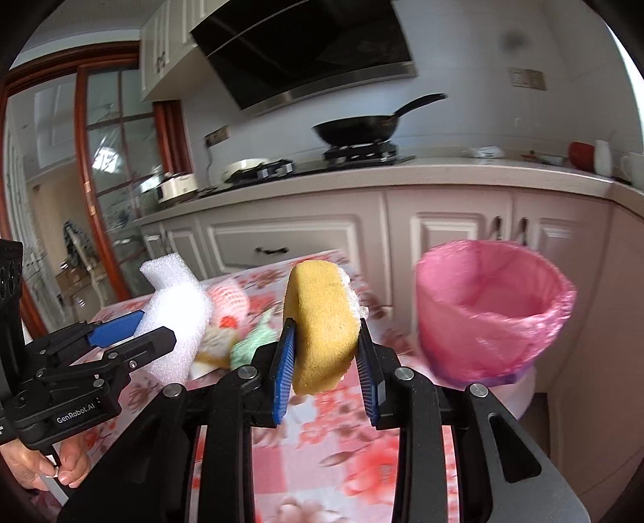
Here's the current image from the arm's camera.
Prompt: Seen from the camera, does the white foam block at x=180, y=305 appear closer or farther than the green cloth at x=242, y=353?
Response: Closer.

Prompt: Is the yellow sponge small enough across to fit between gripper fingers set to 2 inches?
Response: Yes.

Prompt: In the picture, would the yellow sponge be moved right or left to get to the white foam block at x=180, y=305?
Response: Left.

